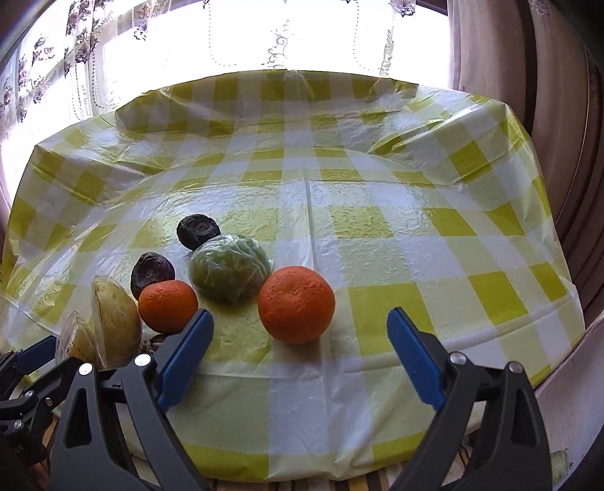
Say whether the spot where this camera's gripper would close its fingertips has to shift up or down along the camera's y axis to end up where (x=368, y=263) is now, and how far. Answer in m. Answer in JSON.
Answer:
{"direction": "up", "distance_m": 0.024}

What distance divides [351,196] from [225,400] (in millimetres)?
244

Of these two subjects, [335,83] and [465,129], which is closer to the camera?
[465,129]

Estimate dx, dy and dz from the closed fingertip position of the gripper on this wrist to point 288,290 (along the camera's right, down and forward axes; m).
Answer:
(-0.008, -0.015, -0.008)

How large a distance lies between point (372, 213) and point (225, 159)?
0.289m

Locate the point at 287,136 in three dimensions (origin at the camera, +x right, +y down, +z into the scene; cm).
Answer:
(-2.9, -23.1, 43.7)

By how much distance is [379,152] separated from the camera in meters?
0.389

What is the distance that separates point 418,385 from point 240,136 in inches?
20.09

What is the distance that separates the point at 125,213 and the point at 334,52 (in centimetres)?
56.1

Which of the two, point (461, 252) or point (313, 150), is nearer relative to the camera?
point (461, 252)

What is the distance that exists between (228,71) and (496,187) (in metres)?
0.603

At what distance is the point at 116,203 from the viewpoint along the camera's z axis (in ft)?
0.977

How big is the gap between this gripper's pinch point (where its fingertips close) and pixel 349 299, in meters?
0.045

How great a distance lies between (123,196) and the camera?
1.025 feet

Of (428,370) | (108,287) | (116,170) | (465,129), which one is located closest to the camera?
(428,370)

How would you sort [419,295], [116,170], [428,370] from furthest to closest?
[116,170], [419,295], [428,370]

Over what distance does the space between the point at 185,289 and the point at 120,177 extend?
0.370m

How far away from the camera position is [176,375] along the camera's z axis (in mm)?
68

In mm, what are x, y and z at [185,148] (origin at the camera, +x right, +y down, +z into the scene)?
(-250, -215, 423)

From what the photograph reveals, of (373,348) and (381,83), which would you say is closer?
(373,348)

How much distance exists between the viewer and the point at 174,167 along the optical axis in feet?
1.277

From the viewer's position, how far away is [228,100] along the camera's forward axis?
17.47 inches

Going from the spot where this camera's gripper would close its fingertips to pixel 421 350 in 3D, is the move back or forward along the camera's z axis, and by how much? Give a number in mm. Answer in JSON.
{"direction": "back", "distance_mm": 54}

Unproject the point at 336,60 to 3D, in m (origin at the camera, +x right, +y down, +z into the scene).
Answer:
(0.086, -0.461, 0.427)

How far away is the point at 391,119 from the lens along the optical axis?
1.345 feet

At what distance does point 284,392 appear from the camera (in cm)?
11.2

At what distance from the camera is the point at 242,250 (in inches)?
6.26
